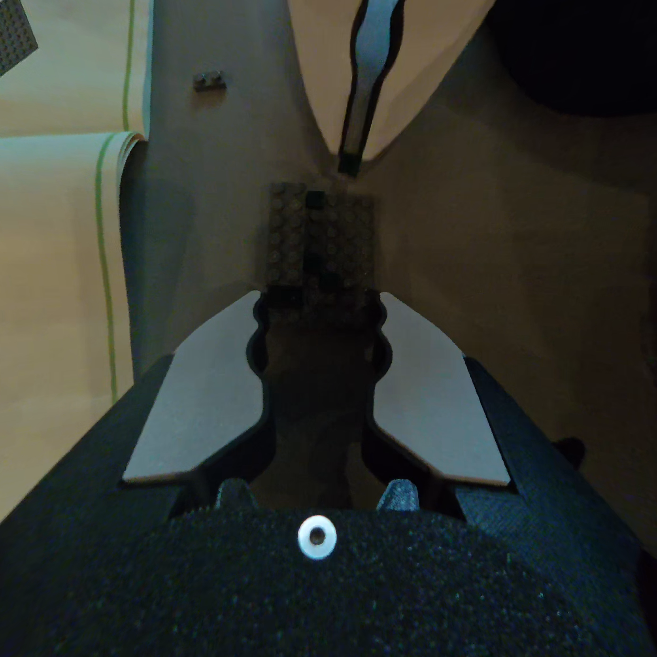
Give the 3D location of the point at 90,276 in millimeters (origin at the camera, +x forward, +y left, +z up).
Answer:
(132, 100, 22)

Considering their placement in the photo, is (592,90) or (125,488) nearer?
(125,488)

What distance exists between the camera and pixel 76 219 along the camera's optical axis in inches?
5.08

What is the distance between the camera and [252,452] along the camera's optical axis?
0.233 ft

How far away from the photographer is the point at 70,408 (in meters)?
0.135

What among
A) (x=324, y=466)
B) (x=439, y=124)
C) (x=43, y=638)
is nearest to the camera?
(x=43, y=638)

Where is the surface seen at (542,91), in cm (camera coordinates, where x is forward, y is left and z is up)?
(15.8, -10.7, 11.9)

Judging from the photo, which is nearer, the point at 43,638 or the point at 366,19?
the point at 43,638

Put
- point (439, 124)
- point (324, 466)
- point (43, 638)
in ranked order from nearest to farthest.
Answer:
1. point (43, 638)
2. point (324, 466)
3. point (439, 124)

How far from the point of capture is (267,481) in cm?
13.8

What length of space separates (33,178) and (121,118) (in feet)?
0.167

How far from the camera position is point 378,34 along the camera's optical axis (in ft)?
0.543

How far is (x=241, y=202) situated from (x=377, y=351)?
0.103 metres

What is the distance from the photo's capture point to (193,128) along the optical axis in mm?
157

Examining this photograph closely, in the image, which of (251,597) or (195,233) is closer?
(251,597)

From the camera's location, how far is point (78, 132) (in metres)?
0.151

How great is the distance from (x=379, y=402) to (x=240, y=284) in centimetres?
9.7

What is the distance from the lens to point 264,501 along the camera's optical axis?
0.450ft

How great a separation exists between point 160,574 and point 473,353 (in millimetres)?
137

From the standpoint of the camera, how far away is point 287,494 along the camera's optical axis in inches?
5.42

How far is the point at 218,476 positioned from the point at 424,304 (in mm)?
115

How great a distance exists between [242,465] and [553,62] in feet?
0.710

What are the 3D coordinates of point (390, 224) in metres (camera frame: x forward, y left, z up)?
(0.153, -0.030, 0.051)
